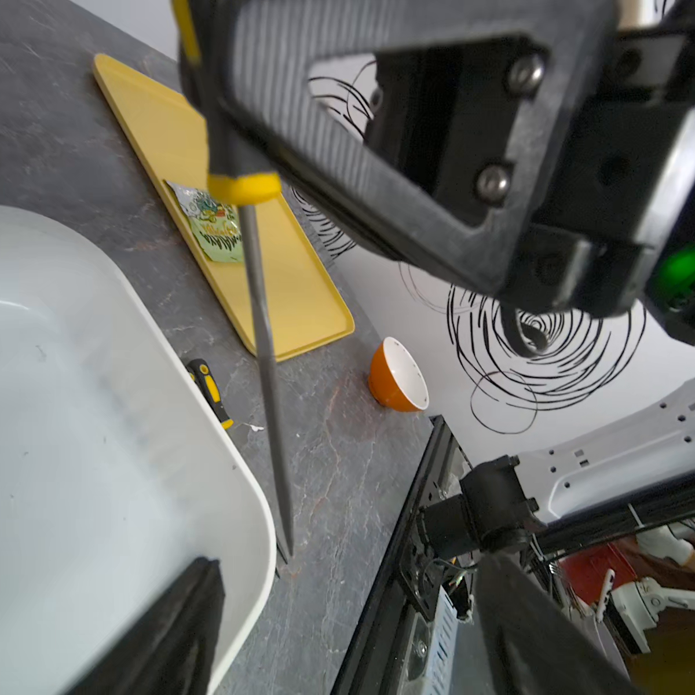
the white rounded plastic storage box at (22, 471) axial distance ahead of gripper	9.6 centimetres.
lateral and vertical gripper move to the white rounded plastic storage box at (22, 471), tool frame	Left 17.4 centimetres, down 5.9 centimetres.
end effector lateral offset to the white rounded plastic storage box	Left 17.4 centimetres.
